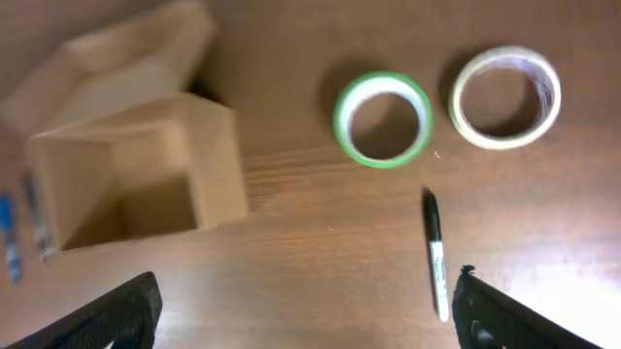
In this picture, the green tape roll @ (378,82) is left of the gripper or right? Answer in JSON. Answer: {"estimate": "right"}
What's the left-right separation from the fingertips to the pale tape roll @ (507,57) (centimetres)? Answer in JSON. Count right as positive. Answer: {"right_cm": 19.7}
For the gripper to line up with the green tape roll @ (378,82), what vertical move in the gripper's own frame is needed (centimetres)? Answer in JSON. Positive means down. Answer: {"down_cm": -2.3}
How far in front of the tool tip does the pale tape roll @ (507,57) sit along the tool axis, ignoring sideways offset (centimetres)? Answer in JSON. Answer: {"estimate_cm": 25.9}
